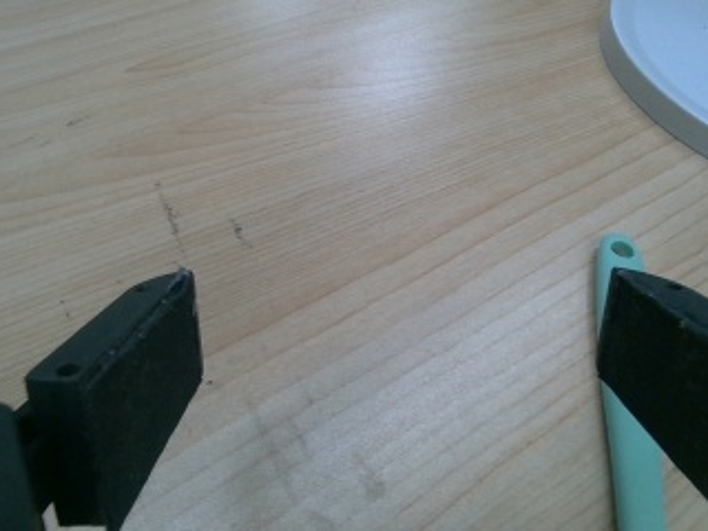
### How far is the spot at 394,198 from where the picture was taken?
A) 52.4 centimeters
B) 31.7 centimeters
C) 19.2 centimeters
C

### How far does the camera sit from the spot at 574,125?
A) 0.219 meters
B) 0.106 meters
A

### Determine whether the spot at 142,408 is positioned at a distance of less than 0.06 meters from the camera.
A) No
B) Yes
A

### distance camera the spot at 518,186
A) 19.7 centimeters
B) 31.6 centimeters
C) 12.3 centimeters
A

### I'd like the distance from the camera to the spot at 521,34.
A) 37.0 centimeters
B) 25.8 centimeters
B

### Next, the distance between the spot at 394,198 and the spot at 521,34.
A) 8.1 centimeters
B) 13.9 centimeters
B

